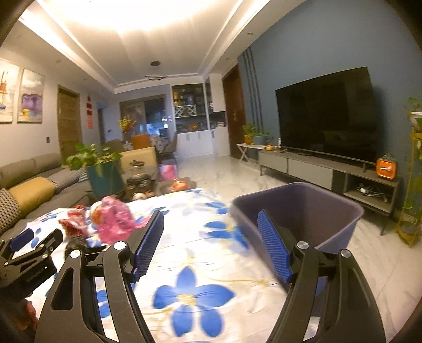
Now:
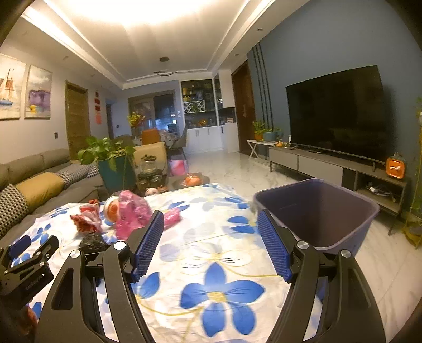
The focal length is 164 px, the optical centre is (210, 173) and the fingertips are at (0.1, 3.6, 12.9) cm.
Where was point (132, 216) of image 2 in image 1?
[113, 220]
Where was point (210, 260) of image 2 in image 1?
[183, 264]
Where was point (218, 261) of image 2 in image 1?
[190, 265]
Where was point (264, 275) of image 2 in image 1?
[235, 280]
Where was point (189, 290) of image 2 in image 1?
[161, 291]
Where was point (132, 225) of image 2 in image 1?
[113, 229]
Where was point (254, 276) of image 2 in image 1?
[225, 281]
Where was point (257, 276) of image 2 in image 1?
[228, 281]
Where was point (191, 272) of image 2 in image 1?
[164, 274]
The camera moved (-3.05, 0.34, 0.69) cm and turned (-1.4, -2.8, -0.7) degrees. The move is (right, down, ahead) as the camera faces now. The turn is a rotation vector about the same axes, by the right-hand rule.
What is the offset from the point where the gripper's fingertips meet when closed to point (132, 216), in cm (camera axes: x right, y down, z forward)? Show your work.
Same point in image 1: (113, 220)
Lens distortion: too large to triangulate
Estimated depth ≈ 26.4 cm
Right of the camera ≈ -14.1 cm
Down from the camera ≈ 7.7 cm
Offset = (right, down, depth) - fingertips = (-14.1, 7.7, 26.4) - (0.1, 3.6, 12.9) = (-14.2, 4.1, 13.5) cm
Between the fingers? no
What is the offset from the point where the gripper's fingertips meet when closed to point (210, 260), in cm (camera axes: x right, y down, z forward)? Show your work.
Same point in image 1: (183, 264)
Lens distortion: too large to triangulate
Estimated depth ≈ 20.7 cm
Right of the camera ≈ 0.1 cm
Down from the camera ≈ 12.3 cm
Offset = (right, down, depth) - fingertips = (0.1, 12.3, 20.7) - (0.1, 3.6, 12.9) = (0.0, 8.7, 7.8) cm
Between the fingers? no
